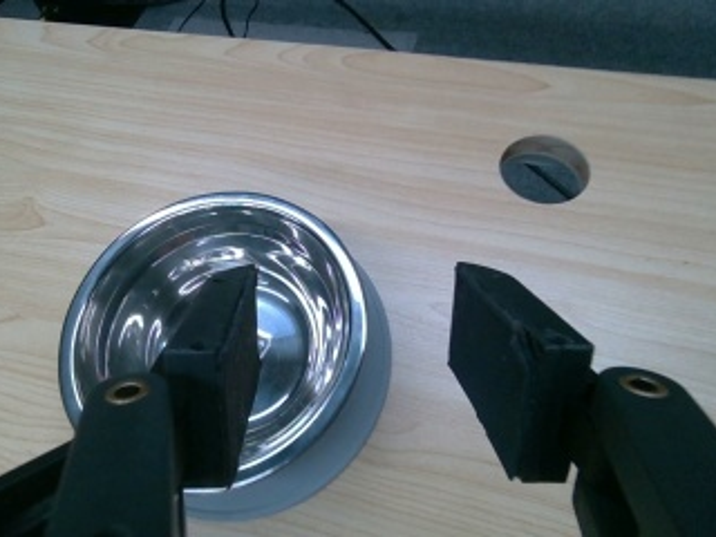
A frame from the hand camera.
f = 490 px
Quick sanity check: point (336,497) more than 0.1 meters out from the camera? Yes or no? Yes.
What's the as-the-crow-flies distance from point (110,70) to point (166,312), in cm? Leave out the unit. 23.1
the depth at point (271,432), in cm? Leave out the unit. 20.1
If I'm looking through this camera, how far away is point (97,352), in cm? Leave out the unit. 21.7
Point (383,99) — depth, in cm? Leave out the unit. 33.1
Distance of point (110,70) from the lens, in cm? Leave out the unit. 36.2
